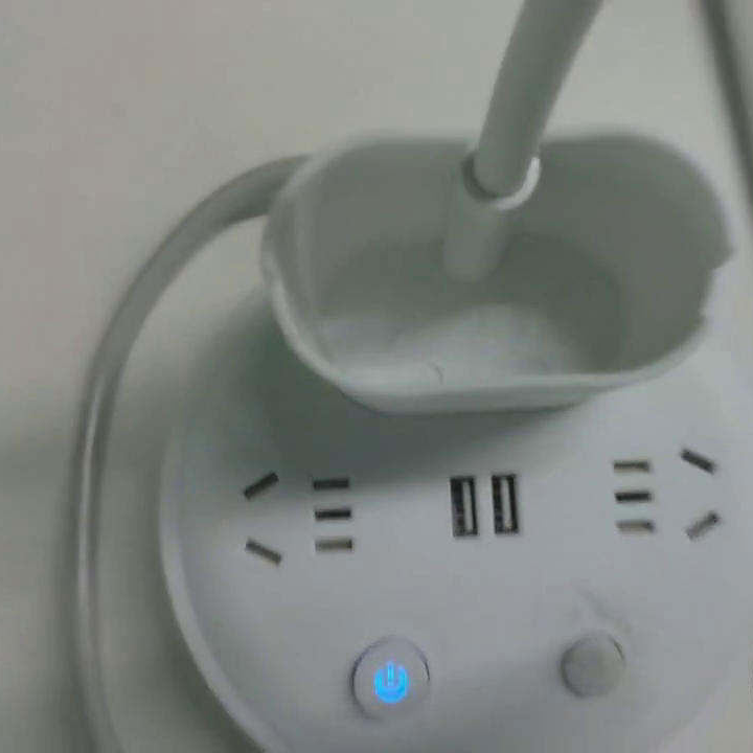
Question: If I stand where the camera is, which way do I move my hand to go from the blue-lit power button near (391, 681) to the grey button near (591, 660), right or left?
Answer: Right.

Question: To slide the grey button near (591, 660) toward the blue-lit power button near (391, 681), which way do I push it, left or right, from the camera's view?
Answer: Left.

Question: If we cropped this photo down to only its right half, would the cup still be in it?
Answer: Yes.

